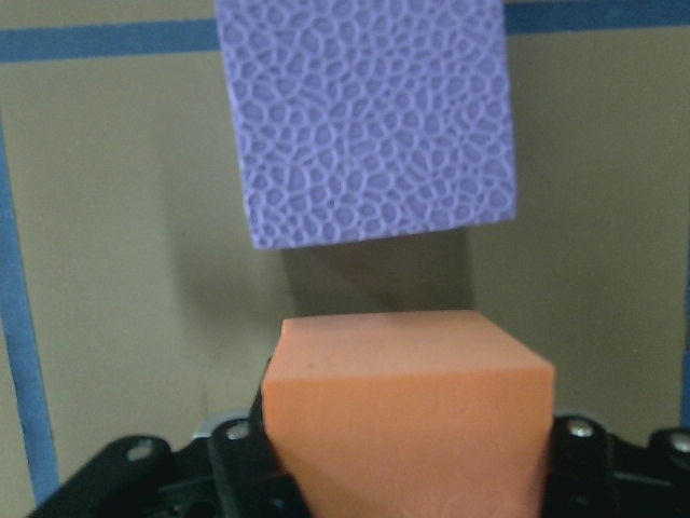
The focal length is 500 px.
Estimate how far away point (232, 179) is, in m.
0.168
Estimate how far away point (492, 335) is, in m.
0.137
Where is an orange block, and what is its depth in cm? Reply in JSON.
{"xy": [404, 398], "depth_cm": 10.6}
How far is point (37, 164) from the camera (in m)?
0.164
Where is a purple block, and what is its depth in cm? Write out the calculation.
Pixel: (366, 119)
Endpoints: (234, 125), (510, 103)
Size in pixels = √((510 - 234)² + (125 - 103)²) = 277 px
Real size ≈ 5.7 cm
Depth = focal length × real size / size in pixels = 500 × 5.7 / 277 = 10.3 cm
